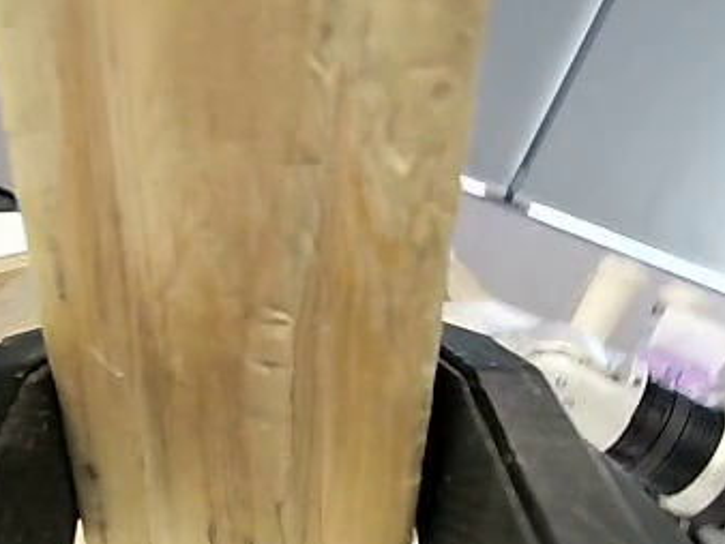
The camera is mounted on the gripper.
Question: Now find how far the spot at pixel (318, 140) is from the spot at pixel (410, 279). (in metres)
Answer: About 0.016m

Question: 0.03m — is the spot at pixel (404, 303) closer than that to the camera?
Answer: No

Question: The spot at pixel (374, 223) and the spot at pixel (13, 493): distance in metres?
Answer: About 0.044m

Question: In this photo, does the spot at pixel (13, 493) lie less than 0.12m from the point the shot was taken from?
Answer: Yes

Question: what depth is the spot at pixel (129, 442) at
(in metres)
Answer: About 0.070m

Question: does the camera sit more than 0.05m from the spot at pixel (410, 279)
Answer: Yes

